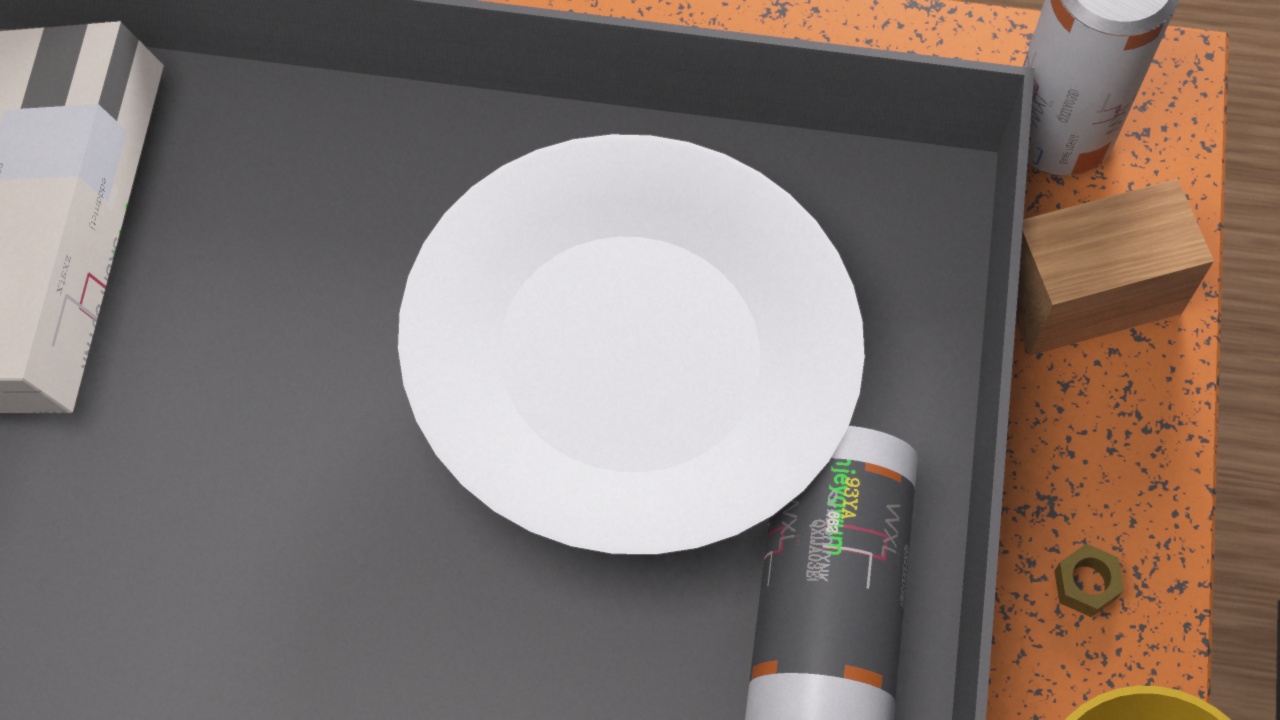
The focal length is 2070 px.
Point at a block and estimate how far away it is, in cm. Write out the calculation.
Location: (1108, 266)
Opposite edges: (1018, 289), (1203, 239)
Size in the image = √((1203 − 1018)² + (289 − 239)²) = 192 px
Real size ≈ 8.3 cm
Depth = focal length × real size ÷ size in the image = 2070 × 8.3 ÷ 192 = 89.5 cm
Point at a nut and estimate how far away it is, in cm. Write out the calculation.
Location: (1097, 563)
Opposite edges: (1059, 600), (1118, 559)
Size in the image = √((1118 − 1059)² + (600 − 559)²) = 72 px
Real size ≈ 3.2 cm
Depth = focal length × real size ÷ size in the image = 2070 × 3.2 ÷ 72 = 92.0 cm
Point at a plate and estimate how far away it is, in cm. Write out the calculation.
Location: (631, 344)
Opposite edges: (398, 344), (863, 344)
Size in the image = 863 − 398 = 465 px
Real size ≈ 19.7 cm
Depth = focal length × real size ÷ size in the image = 2070 × 19.7 ÷ 465 = 87.7 cm
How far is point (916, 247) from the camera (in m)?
0.968
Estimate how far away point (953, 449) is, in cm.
92.9
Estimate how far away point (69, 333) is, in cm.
90.0
